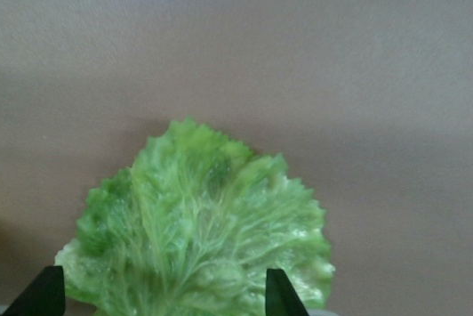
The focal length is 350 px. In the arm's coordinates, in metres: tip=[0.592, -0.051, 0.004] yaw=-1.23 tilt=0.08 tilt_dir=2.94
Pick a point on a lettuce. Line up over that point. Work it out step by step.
Lettuce: at (181, 234)
Spot straight below the gripper: (167, 276)
Offset right in the image ≈ 0.007 m
Offset up in the image ≈ 0.026 m
Image right, in the arm's axes = (cos(yaw), sin(yaw)) = (cos(-1.23), sin(-1.23)) = (0.334, -0.942)
Image up, in the arm's axes = (-sin(yaw), cos(yaw)) = (0.942, 0.334)
Move = offset right · image right + offset up · image up = 0.007 · (0.334, -0.942) + 0.026 · (0.942, 0.334) = (0.027, 0.002) m
New position = tip + move = (0.592, -0.051) + (0.027, 0.002) = (0.619, -0.049) m
Length of the move = √(0.027² + 0.002²) = 0.027 m
Lined up already (within 0.02 m)? 0.027 ≥ 0.02, so no
